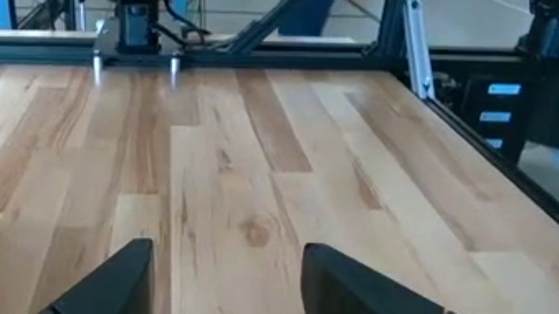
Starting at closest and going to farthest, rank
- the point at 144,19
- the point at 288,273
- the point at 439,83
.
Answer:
the point at 288,273
the point at 144,19
the point at 439,83

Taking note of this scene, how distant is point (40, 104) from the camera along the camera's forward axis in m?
0.599

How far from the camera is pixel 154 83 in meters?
0.697

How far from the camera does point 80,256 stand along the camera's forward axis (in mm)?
363

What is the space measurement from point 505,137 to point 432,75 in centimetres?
16.7

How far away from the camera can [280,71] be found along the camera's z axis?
784 mm

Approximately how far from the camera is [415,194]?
500 mm

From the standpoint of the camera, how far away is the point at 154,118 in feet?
1.955

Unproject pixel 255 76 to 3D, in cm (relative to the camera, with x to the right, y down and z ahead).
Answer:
(-3.6, -11.0, 75.3)

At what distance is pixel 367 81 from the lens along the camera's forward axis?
2.552 feet

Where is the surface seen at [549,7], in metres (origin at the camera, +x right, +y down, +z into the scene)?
(0.379, -0.212, 0.845)

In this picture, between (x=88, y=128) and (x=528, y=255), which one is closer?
(x=528, y=255)

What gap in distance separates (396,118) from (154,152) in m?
0.297

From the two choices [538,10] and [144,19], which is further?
[538,10]

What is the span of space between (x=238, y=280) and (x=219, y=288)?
17 millimetres

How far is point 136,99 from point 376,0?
0.419 m

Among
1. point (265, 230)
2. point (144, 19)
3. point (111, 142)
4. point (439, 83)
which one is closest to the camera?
point (265, 230)

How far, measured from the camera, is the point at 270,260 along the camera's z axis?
38.9 centimetres

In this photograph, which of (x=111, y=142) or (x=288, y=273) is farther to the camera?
(x=111, y=142)

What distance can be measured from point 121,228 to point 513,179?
1.214 feet

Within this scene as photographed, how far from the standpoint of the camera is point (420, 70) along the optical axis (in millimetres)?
743

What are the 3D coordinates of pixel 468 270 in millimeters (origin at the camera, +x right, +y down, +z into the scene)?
(133, 82, 409)
